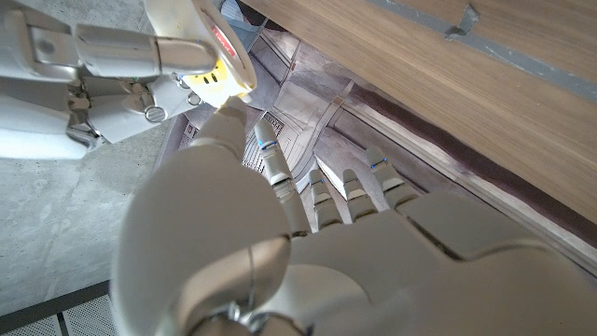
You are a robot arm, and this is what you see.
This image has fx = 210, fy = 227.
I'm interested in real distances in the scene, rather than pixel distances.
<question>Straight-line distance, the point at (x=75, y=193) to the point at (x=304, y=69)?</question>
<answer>Measured point to point, the point at (x=75, y=193) and the point at (x=304, y=69) are 1.010 m apart.</answer>
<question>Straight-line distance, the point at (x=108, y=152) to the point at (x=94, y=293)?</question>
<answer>Measured point to point, the point at (x=108, y=152) and the point at (x=94, y=293) are 0.873 m apart.</answer>
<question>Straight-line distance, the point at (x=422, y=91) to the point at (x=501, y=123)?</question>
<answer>Measured point to point, the point at (x=422, y=91) and the point at (x=501, y=123) are 0.117 m apart.</answer>
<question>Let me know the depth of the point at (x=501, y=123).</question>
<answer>From the viewpoint of this photo, the point at (x=501, y=123) is 0.277 m away.</answer>
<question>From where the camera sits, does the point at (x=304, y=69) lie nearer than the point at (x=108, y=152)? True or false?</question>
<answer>True</answer>
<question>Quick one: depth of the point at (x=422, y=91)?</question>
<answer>Judging by eye, the point at (x=422, y=91) is 0.352 m from the camera.</answer>
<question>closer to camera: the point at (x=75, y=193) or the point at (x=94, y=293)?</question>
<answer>Between the point at (x=75, y=193) and the point at (x=94, y=293), the one more in the foreground is the point at (x=75, y=193).</answer>
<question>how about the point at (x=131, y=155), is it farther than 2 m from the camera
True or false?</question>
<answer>False</answer>
